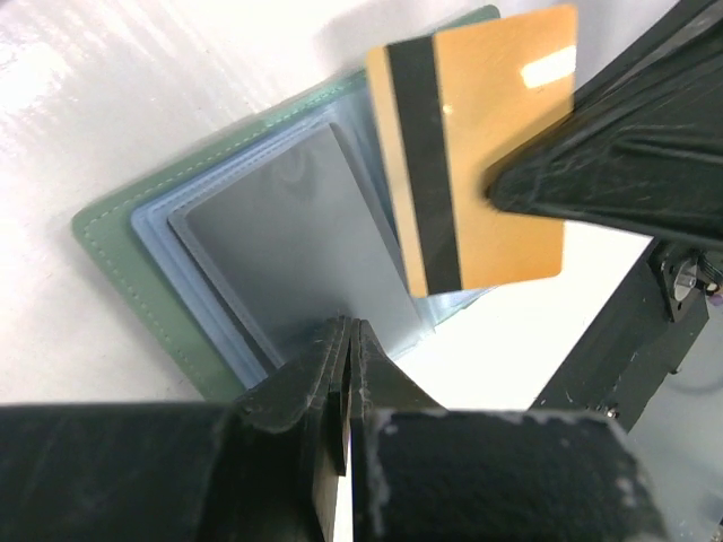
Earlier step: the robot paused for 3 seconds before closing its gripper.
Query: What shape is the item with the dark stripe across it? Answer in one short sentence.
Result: It is a flat rectangle with rounded corners.
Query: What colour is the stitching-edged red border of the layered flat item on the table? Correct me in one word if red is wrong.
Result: Green
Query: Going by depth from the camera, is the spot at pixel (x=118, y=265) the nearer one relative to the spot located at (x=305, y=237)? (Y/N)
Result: Y
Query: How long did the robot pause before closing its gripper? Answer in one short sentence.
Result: It paused for 3 seconds.
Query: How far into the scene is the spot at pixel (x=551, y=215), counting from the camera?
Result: 128 millimeters
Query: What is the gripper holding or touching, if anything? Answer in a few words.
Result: An orange card with a black stripe
